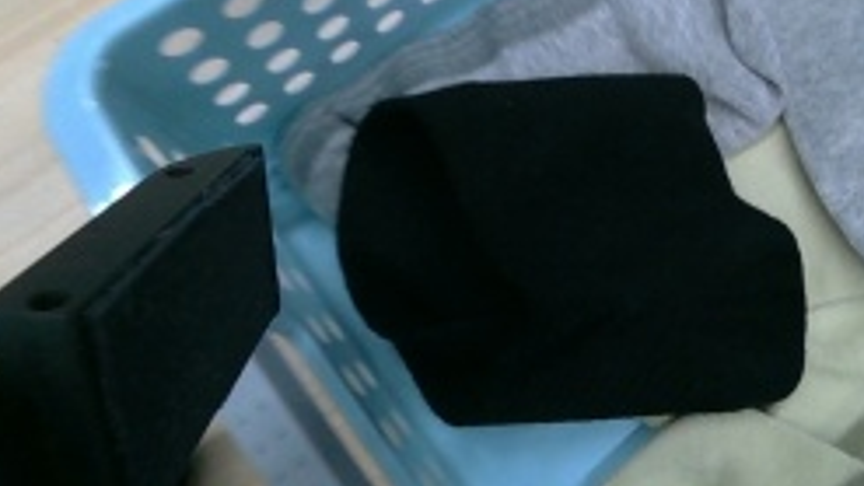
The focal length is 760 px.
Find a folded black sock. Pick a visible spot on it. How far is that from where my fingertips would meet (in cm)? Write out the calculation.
Where the fingertips would meet: pixel (616, 195), depth ≈ 11.2 cm
Folded black sock: pixel (568, 239), depth ≈ 17.5 cm
Forward = object depth - fingertip depth = 17.5 - 11.2 = 6.3 cm
Right of the fingertips ≈ -0.5 cm
Down from the fingertips ≈ 1.1 cm
Distance = sqrt(forward^2 + right^2 + down^2) = sqrt(6.3^2 + (-0.5)^2 + 1.1^2) = 6.4 cm
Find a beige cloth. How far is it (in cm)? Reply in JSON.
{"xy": [753, 480], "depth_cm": 20.4}
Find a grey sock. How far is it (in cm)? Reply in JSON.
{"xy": [827, 57], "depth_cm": 22.8}
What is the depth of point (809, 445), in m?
0.205
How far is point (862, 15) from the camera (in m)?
0.229
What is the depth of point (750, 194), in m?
0.228
